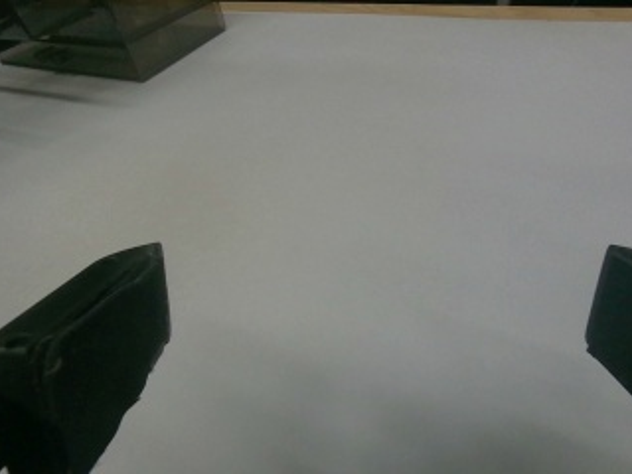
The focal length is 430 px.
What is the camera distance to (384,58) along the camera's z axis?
1.189 ft

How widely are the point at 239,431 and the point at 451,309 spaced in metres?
0.096

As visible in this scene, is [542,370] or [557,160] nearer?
[542,370]

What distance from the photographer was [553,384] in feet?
0.493

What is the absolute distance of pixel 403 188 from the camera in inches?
9.38

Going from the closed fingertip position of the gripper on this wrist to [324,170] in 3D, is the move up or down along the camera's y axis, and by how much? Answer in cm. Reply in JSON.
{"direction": "up", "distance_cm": 4.9}

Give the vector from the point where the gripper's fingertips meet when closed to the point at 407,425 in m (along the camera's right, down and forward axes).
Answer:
(0.019, 0.058, 0.037)

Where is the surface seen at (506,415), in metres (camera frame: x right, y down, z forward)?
(0.066, 0.062, 0.145)

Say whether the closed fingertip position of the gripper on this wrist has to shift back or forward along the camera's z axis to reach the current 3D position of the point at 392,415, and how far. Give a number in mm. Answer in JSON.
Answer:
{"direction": "forward", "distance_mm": 40}

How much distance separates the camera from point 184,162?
0.290 meters

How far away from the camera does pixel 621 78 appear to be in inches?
11.36

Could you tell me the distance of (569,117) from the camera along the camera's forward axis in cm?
26.4

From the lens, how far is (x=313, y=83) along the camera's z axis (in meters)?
0.346

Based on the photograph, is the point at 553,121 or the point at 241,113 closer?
the point at 553,121

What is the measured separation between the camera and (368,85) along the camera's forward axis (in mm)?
331

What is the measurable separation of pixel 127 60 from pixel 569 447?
0.418 metres

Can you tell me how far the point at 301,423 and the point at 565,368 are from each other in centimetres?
9.9

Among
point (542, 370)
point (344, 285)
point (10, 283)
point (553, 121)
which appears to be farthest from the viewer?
point (553, 121)

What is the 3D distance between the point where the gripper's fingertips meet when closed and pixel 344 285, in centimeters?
8.5

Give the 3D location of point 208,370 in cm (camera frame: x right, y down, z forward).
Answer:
(-4.4, 5.4, 17.6)

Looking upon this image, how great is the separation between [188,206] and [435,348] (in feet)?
0.534

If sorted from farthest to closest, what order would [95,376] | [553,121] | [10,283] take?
[553,121] → [10,283] → [95,376]

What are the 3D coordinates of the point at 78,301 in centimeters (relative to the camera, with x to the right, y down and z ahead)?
(-3.6, 1.0, 6.6)

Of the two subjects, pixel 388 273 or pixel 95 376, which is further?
pixel 388 273

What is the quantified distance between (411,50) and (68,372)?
375 mm

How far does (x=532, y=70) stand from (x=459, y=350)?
0.249 meters

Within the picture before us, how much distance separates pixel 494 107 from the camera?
0.934 ft
